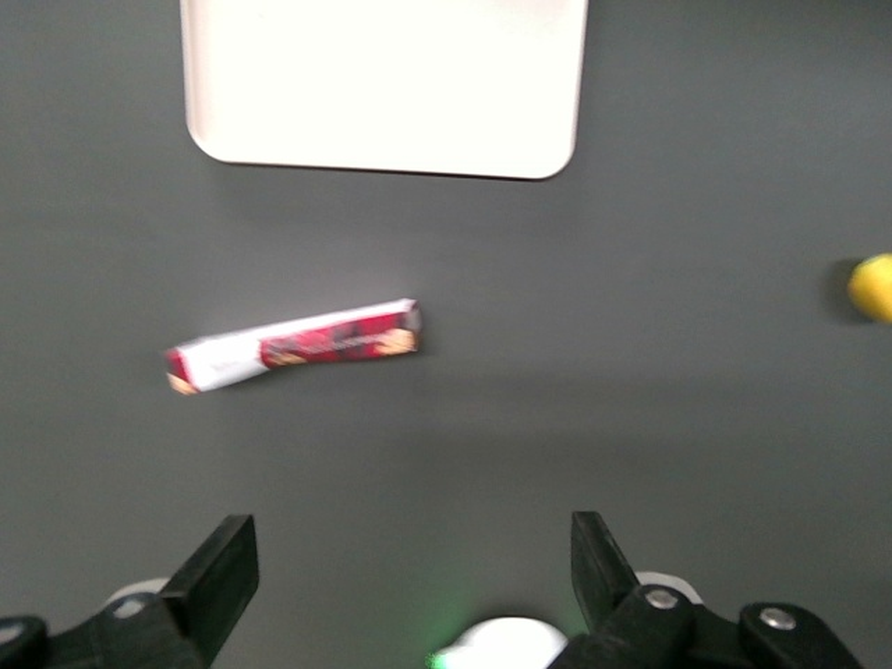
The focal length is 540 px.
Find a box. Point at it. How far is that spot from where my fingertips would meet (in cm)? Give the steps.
Where the fingertips would meet: at (409, 514), depth: about 16.3 cm
Box: at (296, 347), depth: about 50.0 cm
Ahead = object depth - fingertip depth = 50.0 - 16.3 = 33.7 cm
Right of the fingertips: about -13.0 cm
Down from the fingertips: about -4.7 cm
Distance = sqrt(ahead^2 + right^2 + down^2) = sqrt(33.7^2 + (-13.0)^2 + (-4.7)^2) = 36.4 cm
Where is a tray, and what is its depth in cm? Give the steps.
Position in the image: (383, 84)
Edges: (184, 89), (579, 89)
Size in pixels = 579 - 184 = 395 px
Real size: about 35.3 cm
Distance from the camera = focal length * real size / size in pixels = 540 * 35.3 / 395 = 48.3 cm
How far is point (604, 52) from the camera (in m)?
0.484
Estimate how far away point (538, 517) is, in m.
0.591
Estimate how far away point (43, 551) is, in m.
0.576
